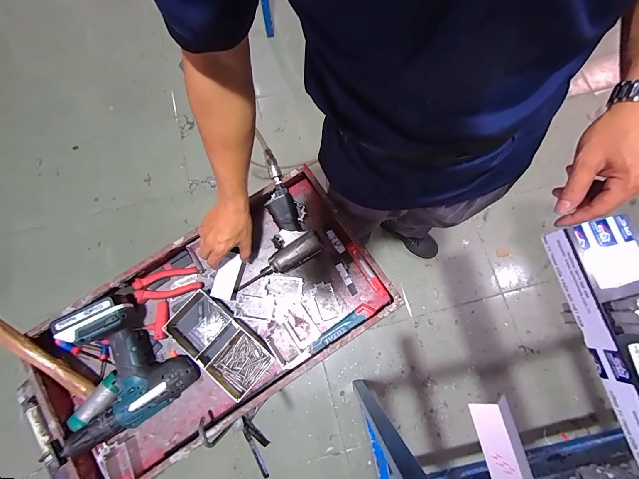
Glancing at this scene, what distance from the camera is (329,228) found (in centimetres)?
65.6

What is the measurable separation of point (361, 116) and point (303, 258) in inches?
12.46

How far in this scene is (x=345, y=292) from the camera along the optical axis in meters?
0.630

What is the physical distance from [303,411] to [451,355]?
62.7cm

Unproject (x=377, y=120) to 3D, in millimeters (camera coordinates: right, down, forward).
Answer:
(69, -141, 363)

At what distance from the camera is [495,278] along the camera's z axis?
50.92 inches

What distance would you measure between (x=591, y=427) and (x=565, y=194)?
4.151ft

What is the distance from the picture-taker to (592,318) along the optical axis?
0.444 meters

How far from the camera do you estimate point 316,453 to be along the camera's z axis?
3.612 ft

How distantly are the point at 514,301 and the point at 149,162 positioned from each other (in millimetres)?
1737

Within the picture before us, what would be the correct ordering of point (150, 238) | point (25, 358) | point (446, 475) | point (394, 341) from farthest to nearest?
1. point (150, 238)
2. point (394, 341)
3. point (446, 475)
4. point (25, 358)

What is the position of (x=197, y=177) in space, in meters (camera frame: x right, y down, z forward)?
(-0.573, -0.287, 1.396)

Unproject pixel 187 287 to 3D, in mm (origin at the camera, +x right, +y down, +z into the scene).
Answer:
(-276, 100, 617)

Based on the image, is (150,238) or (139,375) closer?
(139,375)

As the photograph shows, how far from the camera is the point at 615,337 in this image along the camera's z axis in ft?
1.369

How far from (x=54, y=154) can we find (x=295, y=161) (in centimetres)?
115.9

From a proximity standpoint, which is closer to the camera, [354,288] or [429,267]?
[354,288]

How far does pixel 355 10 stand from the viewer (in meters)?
0.222

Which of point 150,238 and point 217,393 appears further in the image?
point 150,238

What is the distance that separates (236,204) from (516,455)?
1.781ft

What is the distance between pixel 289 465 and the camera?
1083mm

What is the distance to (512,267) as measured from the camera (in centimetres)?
130.3

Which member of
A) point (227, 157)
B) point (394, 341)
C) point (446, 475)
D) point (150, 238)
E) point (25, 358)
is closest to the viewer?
point (227, 157)
